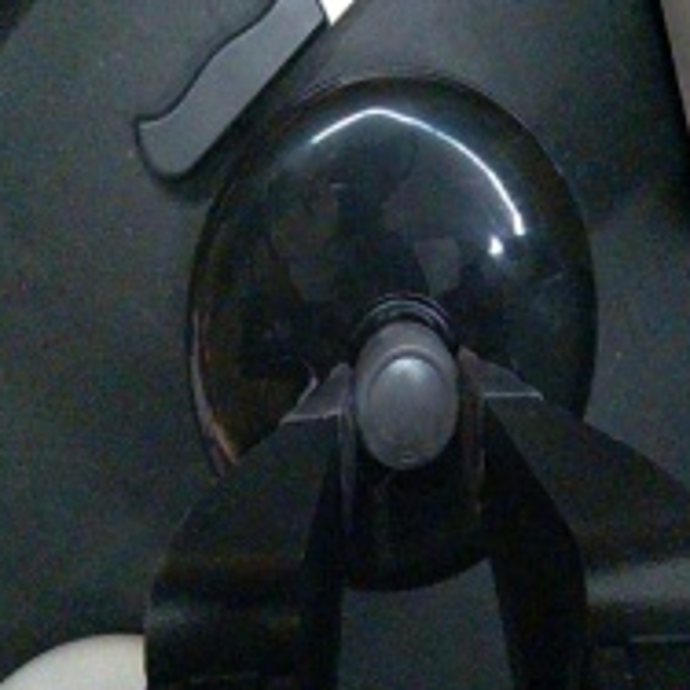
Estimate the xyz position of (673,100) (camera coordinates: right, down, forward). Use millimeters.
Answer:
(98, -54, 163)

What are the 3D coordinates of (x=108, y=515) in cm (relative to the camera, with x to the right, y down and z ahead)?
(-6.9, 3.8, 17.5)

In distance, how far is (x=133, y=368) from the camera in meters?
0.166

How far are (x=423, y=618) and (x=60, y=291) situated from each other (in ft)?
0.450

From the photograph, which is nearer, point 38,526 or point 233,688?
point 233,688

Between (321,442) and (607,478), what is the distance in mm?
48

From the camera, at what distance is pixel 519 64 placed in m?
0.157

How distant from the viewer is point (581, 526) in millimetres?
75

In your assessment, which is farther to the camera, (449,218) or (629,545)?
(449,218)

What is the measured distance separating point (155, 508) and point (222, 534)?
10.5 centimetres

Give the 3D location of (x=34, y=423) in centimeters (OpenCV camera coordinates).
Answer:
(-8.7, 1.6, 16.7)

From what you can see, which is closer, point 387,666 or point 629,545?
point 629,545

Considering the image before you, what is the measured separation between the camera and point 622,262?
0.172m

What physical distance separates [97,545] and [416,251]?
0.117 meters

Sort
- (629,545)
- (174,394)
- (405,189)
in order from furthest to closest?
(174,394) → (405,189) → (629,545)

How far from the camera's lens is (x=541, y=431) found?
0.100 m

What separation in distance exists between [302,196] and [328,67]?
37 millimetres

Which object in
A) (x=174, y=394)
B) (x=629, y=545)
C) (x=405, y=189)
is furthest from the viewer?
(x=174, y=394)

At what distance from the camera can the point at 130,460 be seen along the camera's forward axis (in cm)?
17.1

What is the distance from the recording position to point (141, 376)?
0.166 metres

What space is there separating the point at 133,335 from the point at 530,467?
11.6cm

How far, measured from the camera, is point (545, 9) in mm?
155

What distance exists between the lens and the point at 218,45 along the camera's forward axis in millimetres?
150
